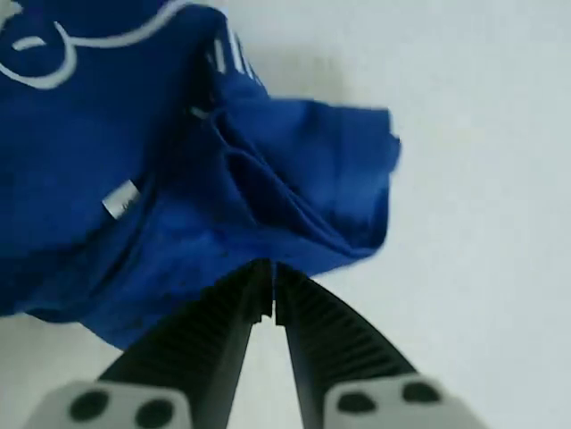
If I'm looking through this camera, how far away is the spot at x=369, y=376, in centimeters? Use a full sentence. -> The image puts the spot at x=369, y=376 at a depth of 8.4 centimeters.
Need depth of the spot at x=554, y=316 from the camera. Answer in centimeters. Use a full sentence. -> The camera sees the spot at x=554, y=316 at a depth of 21.1 centimeters.
How far away does the spot at x=500, y=101 sit from the point where this was shot, in centimeters? Use a full sentence. -> The spot at x=500, y=101 is at a depth of 18.7 centimeters.
